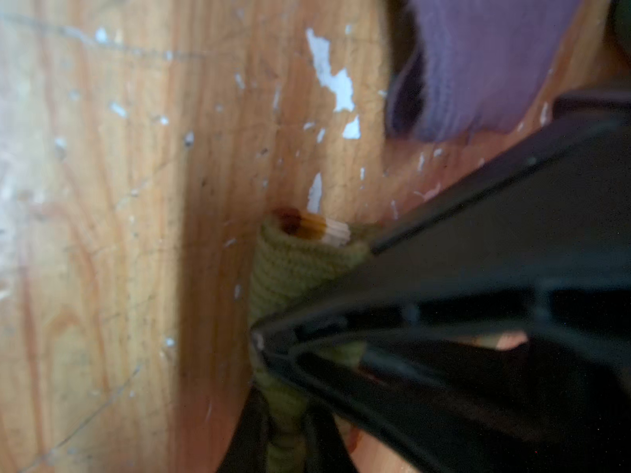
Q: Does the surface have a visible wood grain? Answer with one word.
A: Yes
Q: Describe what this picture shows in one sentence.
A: A black gripper holds olive-green ribbed fabric over a worn wooden surface with pale flecks, with a piece of purple fabric nearby.
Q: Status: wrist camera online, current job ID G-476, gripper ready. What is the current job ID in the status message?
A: Job ID G-476
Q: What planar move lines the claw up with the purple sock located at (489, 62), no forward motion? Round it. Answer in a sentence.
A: Aligning the claw with the purple sock located at (489, 62) in the gripper's frame takes 0.06 metres right and 0.09 metres up.
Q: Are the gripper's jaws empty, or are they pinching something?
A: The jaws are pinching a piece of olive-green ribbed fabric.
